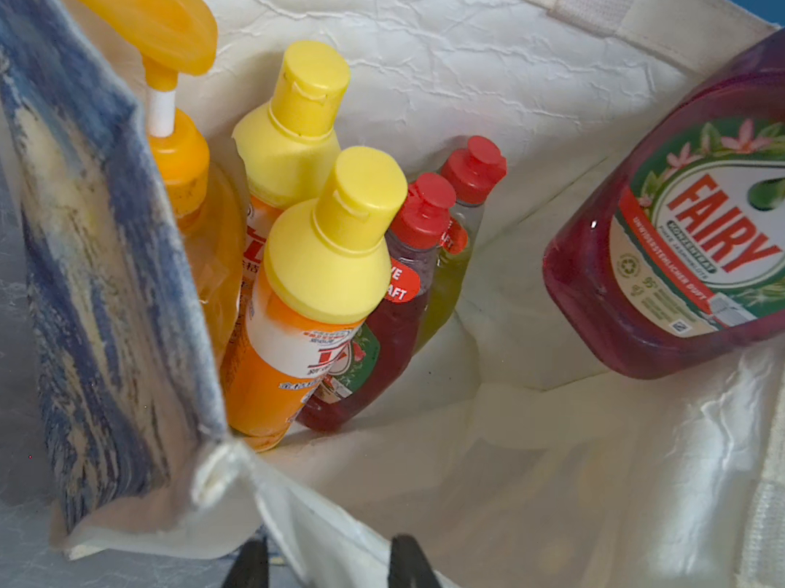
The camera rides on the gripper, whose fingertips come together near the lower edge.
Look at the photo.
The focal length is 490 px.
Operator: How much more forward travel do the fingers need to be level with the dark red bottle at x=748, y=219? Answer in a sentence.
Robot: The approach-axis offset between the TCP and the dark red bottle at x=748, y=219 is 10.7 cm.
Operator: How far apart sideways are the gripper tips and the dark red bottle at x=748, y=219, and in what direction? Answer in a sentence.
Robot: I need to move sideways to line up with the dark red bottle at x=748, y=219, and the move is 15.1 cm to the right.
Operator: Identify whether the end effector should move up or down in the wrist image to point at the dark red bottle at x=748, y=219. Answer in a sentence.
Robot: For the jaws to point directly at the dark red bottle at x=748, y=219, the camera frame direction is up.
